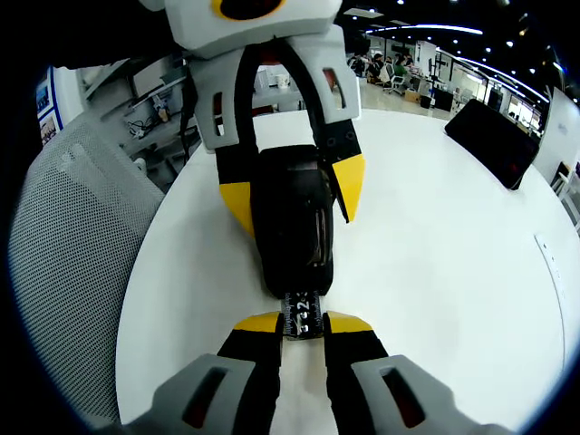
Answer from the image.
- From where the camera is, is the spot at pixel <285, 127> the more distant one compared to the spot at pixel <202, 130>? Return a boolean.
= true
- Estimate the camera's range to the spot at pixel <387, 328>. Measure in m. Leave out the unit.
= 0.110
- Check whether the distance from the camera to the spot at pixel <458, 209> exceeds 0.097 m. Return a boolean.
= true
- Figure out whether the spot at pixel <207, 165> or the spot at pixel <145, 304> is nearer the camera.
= spot at pixel <145, 304>
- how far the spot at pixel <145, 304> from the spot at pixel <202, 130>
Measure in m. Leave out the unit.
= 0.165
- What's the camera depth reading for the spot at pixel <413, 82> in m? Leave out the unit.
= 3.018
